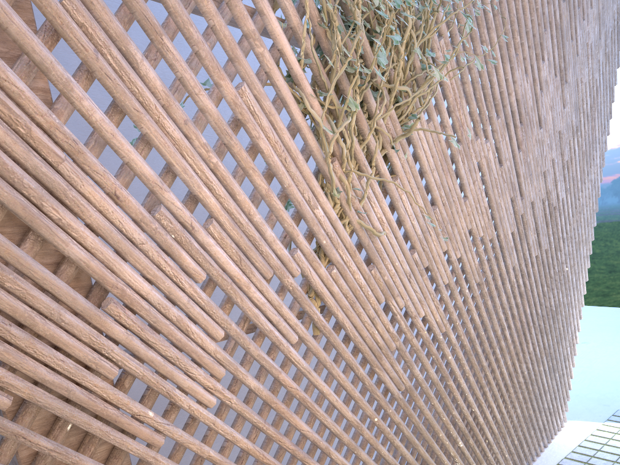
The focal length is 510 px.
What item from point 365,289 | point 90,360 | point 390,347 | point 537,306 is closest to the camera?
point 90,360

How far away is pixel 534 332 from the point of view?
11.9 ft

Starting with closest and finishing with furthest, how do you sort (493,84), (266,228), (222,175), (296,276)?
(222,175), (266,228), (296,276), (493,84)

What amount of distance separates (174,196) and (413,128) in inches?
35.8

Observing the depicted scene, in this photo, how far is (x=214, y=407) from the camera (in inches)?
118

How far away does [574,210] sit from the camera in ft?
13.2

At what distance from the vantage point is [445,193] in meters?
2.33

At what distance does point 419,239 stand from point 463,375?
1016 mm

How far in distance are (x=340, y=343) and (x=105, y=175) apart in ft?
2.96

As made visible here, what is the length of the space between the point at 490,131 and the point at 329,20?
1.23 metres

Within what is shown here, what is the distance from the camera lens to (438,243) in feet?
7.46

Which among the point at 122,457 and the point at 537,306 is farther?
the point at 537,306

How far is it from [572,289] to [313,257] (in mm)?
3492

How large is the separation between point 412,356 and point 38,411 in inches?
64.3

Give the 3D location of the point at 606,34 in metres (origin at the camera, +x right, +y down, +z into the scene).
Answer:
(2.01, -1.24, 4.21)

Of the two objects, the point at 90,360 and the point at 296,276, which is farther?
the point at 296,276

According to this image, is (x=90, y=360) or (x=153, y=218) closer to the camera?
(x=90, y=360)

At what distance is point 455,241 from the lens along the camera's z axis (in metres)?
2.41

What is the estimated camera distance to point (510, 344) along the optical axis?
313 cm

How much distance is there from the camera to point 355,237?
3984 millimetres

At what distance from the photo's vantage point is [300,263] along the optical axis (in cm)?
157

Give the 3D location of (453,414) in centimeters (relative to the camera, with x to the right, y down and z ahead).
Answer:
(76, 90, 251)

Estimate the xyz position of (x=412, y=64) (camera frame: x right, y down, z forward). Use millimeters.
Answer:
(347, -521, 2055)
